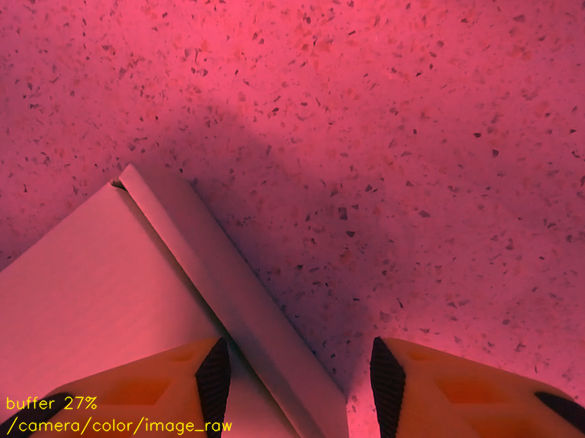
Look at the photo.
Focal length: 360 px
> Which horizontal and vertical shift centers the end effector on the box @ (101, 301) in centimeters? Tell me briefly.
Shift 5.4 centimeters left and 1.0 centimeters up.
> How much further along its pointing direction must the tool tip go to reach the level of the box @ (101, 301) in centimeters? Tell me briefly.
Estimated 0.9 centimeters.
